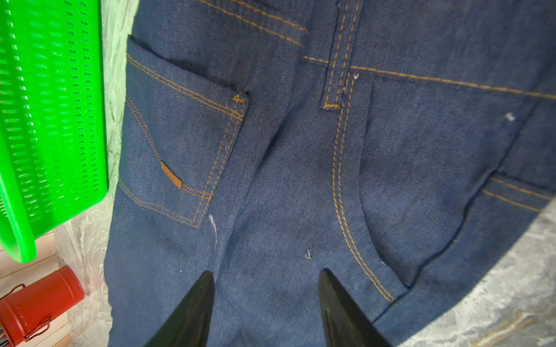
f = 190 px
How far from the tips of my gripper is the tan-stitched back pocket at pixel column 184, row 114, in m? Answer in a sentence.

Measured from the fingertips, the tan-stitched back pocket at pixel column 184, row 114 is 0.122 m away.

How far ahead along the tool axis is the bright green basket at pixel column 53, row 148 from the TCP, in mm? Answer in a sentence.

Looking down the gripper's axis, the fingertips are behind the bright green basket at pixel column 53, row 148 by 125 mm.

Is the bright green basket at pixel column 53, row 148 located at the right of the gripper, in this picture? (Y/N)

N

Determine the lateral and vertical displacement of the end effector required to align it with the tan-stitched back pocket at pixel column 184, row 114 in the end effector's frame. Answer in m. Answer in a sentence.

Aligning the claw with the tan-stitched back pocket at pixel column 184, row 114 in gripper coordinates takes 0.060 m left and 0.056 m up.

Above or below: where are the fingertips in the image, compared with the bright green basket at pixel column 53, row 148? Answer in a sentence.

The fingertips appear below the bright green basket at pixel column 53, row 148 in the image.

